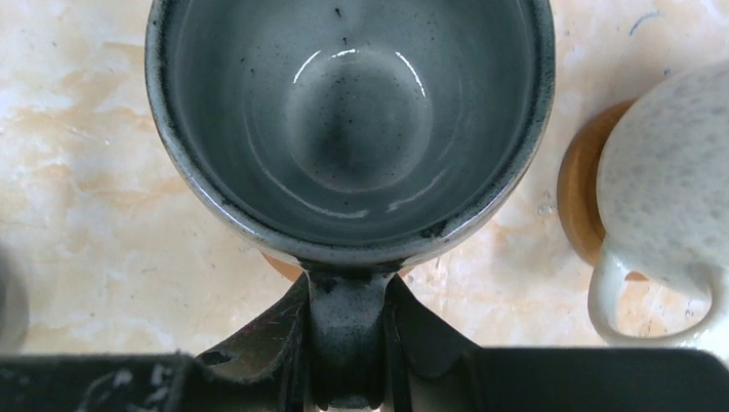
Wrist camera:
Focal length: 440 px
Could you tell me how far apart pixel <36, 179> and pixel <487, 62> really are? No need to be exact. Say it as you would aloud.
=> eighteen centimetres
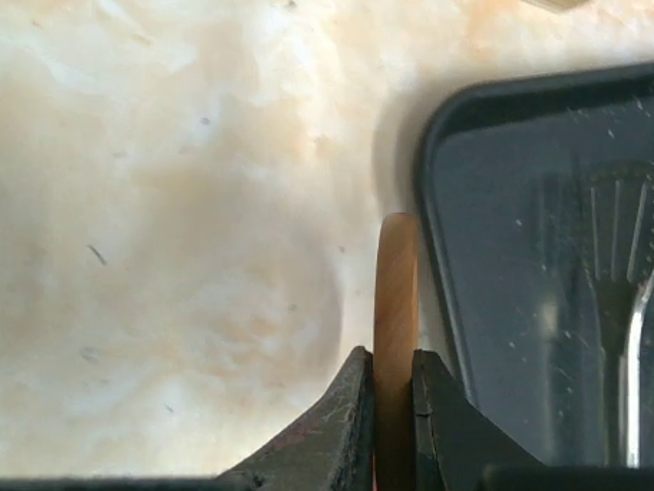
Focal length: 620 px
Could you tell me how far apart pixel <651, 369> and pixel <408, 89> really are? No need to be exact. Say it as you would aloud.
=> nineteen centimetres
